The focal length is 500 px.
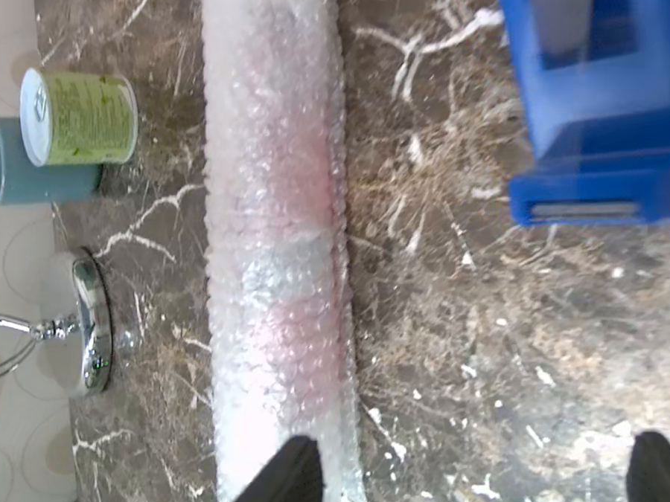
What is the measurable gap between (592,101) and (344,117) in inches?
6.75

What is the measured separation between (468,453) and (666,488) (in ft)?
0.62

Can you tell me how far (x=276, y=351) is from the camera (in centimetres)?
27.6

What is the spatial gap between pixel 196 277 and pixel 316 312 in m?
0.19

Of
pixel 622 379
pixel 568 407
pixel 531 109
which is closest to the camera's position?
pixel 531 109

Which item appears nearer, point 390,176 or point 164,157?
point 390,176

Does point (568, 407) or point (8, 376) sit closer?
point (568, 407)

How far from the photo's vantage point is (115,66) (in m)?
0.52

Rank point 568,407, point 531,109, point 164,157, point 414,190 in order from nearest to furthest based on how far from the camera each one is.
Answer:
point 531,109 → point 568,407 → point 414,190 → point 164,157

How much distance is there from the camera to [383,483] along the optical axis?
0.999 feet

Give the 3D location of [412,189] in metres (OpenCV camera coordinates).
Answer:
(0.040, -0.030, 0.257)

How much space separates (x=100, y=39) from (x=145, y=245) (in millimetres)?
197

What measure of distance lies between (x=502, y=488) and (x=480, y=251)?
0.10 metres

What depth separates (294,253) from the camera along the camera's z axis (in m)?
0.27

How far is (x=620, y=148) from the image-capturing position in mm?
128

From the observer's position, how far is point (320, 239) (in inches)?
11.04

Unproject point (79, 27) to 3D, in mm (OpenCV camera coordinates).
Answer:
(-253, -219, 582)

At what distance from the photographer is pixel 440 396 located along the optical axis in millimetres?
261

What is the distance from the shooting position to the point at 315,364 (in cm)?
28.3

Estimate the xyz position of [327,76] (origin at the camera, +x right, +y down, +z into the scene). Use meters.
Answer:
(-0.003, -0.088, 0.271)

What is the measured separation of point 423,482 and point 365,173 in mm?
156

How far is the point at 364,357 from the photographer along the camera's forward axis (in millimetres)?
304

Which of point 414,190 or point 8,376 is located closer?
point 414,190
